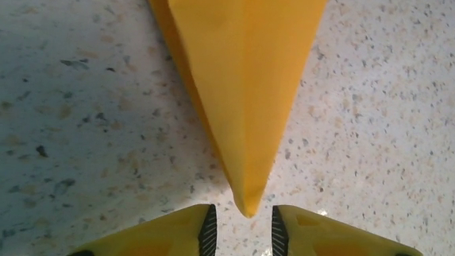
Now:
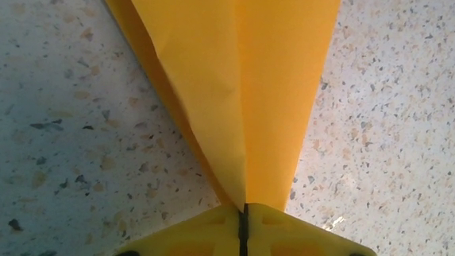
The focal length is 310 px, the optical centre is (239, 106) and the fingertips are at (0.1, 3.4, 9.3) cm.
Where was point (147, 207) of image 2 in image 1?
[157, 149]
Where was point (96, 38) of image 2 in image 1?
out of view
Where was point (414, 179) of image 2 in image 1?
[399, 154]
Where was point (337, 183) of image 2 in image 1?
[328, 149]
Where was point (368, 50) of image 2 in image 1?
[361, 28]
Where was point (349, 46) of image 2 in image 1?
[345, 22]
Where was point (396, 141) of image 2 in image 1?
[384, 116]
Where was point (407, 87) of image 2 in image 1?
[396, 66]
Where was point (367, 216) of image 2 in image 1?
[354, 184]
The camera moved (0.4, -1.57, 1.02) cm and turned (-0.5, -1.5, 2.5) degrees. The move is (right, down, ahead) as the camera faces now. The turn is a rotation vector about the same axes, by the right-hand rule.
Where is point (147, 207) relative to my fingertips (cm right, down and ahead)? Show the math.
In image 1: (157, 149)
Lens distortion: small
With the camera's turn undone = (157, 149) rotated by (0.5, 1.5, -2.5) degrees = (168, 149)
Disparity in y = 149 - 207 = -58 px
Pixels from centre = 149 - 106 = 43 px
Depth = (focal length × move down - pixels from centre × move ahead) / disparity = (310 × (-1.57) - 43 × 1.02) / (-58) = (-486.7 - 43.86) / (-58) = -530.56 / (-58) = 9.1 cm
Right of the camera = (x - centre x) × depth / focal length = (147 - 239) × 9.1 / 310 = -2.7 cm
Down from the camera = (y - centre y) × depth / focal length = (207 - 106) × 9.1 / 310 = 3.0 cm
From the fingertips = (right, down, depth) - fingertips = (-2.7, 3.0, 9.1) - (0.1, 3.4, 9.3) = (-2.8, -0.4, -0.2) cm
If I closed now, would that point be between the fingertips? maybe
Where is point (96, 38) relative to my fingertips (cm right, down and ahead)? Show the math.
In image 1: out of view, so can't triangulate
Estimated depth ≈ 8.0 cm
Right of the camera = (x - centre x) × depth / focal length = (96 - 239) × 8.0 / 310 = -3.7 cm
Down from the camera = (y - centre y) × depth / focal length = (38 - 106) × 8.0 / 310 = -1.8 cm
From the fingertips = (right, down, depth) - fingertips = (-3.7, -1.8, 8.0) - (0.1, 3.4, 9.3) = (-3.8, -5.2, -1.3) cm
If I closed now, would that point be between the fingertips? no
